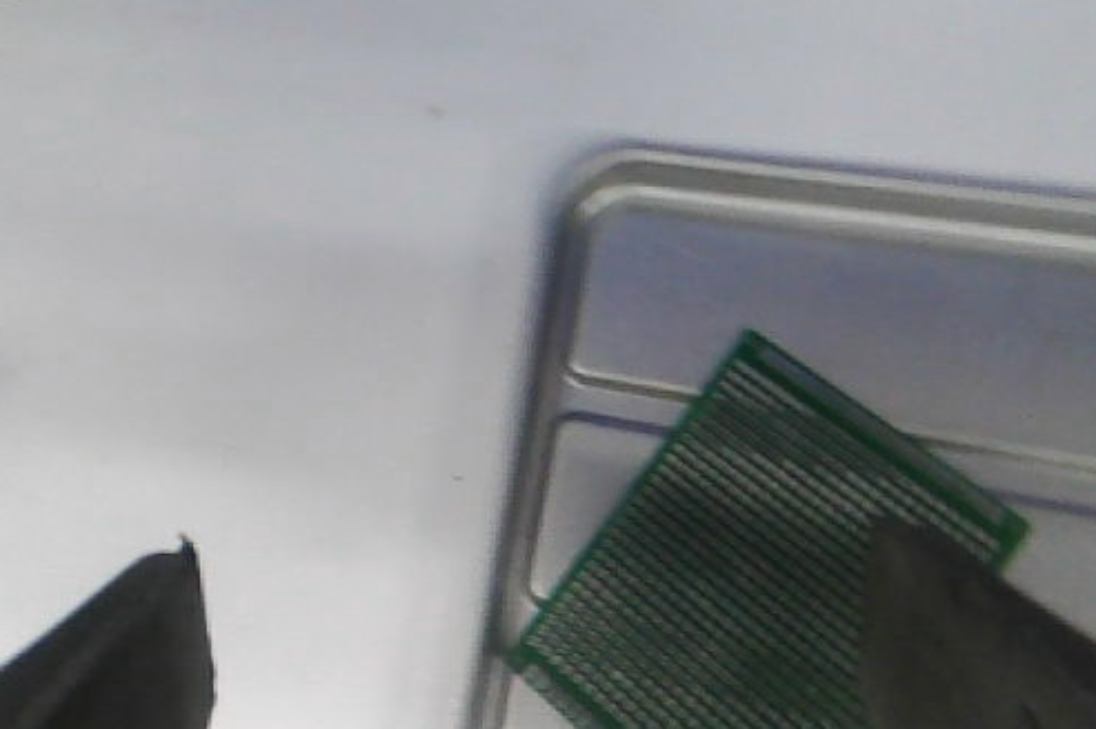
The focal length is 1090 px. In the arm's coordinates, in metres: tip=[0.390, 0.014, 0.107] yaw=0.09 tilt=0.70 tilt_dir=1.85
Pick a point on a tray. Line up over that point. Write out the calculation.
Tray: pixel (877, 203)
Spot straight below the gripper: (619, 653)
Gap right in the picture ≈ 0.056 m
Gap up in the picture ≈ 0.083 m
Picture right, in the arm's axes = (cos(yaw), sin(yaw)) = (cos(0.09), sin(0.09)) = (0.996, 0.090)
Picture up, in the arm's axes = (-sin(yaw), cos(yaw)) = (-0.090, 0.996)
Move = gap right · picture right + gap up · picture up = 0.056 · (0.996, 0.090) + 0.083 · (-0.090, 0.996) = (0.048, 0.088) m
New position = tip + move = (0.390, 0.014) + (0.048, 0.088) = (0.438, 0.102) m
Distance to move = √(0.048² + 0.088²) = 0.100 m
Lined up before moving (within 0.02 m)? 0.100 ≥ 0.02, so no
